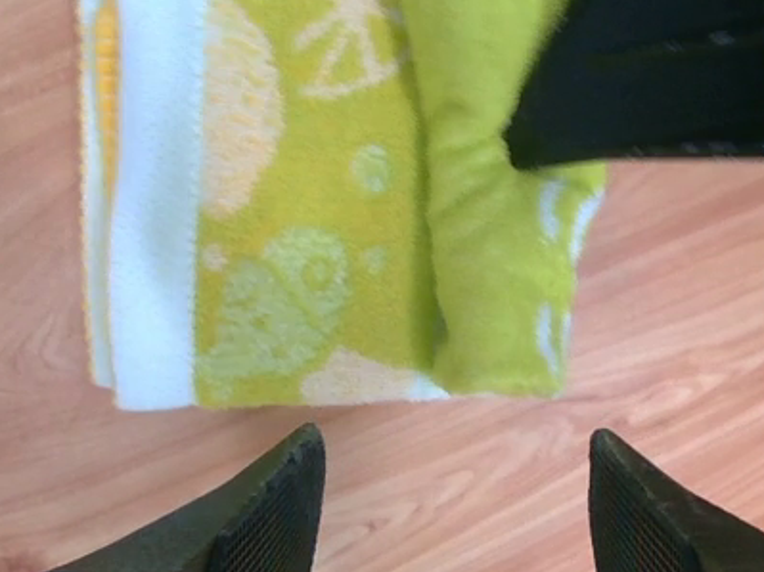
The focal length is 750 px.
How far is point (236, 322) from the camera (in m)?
0.189
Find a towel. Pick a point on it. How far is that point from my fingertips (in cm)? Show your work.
Where the fingertips would meet: pixel (455, 452), depth ≈ 14.9 cm
Towel: pixel (314, 230), depth ≈ 19.5 cm
Forward = object depth - fingertip depth = 19.5 - 14.9 = 4.6 cm
Right of the fingertips ≈ -3.7 cm
Down from the fingertips ≈ -5.2 cm
Distance = √(forward² + right² + down²) = √(4.6² + (-3.7)² + (-5.2)²) = 7.9 cm
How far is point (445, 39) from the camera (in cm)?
18.4
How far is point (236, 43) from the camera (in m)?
0.182
